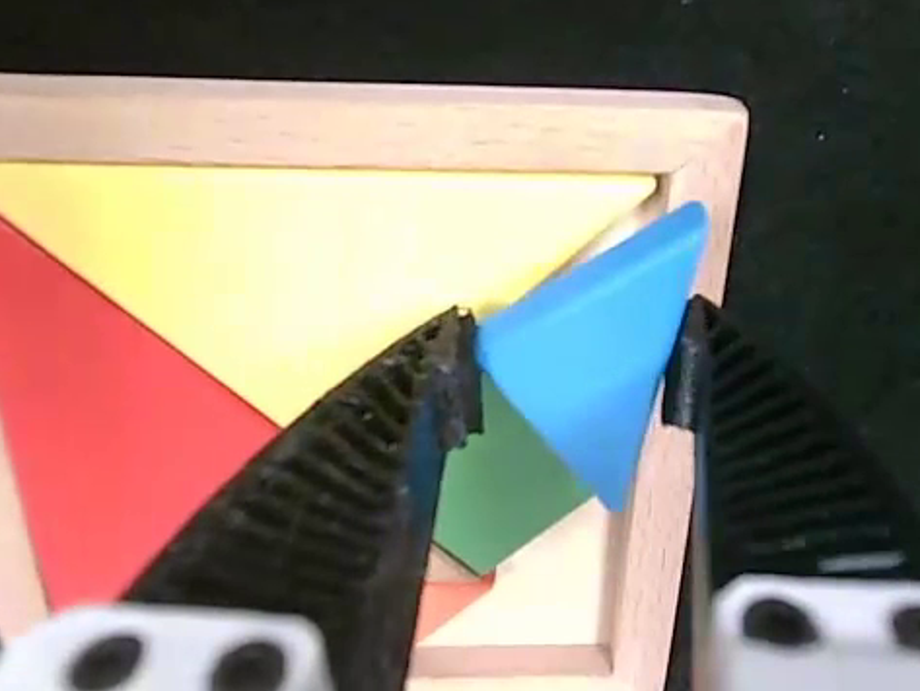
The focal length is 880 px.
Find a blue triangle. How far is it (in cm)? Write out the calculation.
Location: (576, 353)
Endpoints: (503, 309), (666, 360)
Size in pixels = sqrt((666 - 503)^2 + (360 - 309)^2) = 171 px
Real size ≈ 2.3 cm
Distance from the camera = focal length * real size / size in pixels = 880 * 2.3 / 171 = 11.8 cm
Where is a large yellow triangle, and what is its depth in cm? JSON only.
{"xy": [281, 275], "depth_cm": 13.5}
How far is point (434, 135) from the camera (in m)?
0.128
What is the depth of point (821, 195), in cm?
14.3
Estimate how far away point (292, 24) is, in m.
0.122
